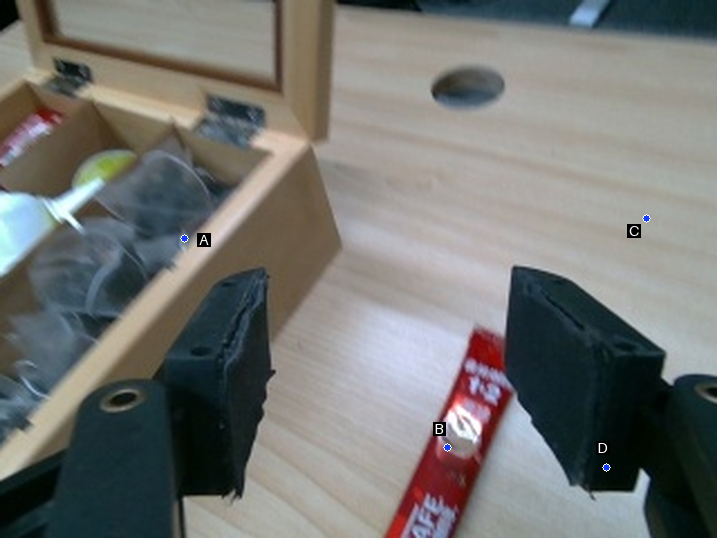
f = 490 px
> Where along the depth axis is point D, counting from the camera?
Roughly 7.4 centimetres
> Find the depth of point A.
Roughly 21.3 centimetres
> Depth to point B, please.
Roughly 18.7 centimetres
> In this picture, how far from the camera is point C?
Roughly 24.9 centimetres
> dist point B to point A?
Roughly 14.0 centimetres
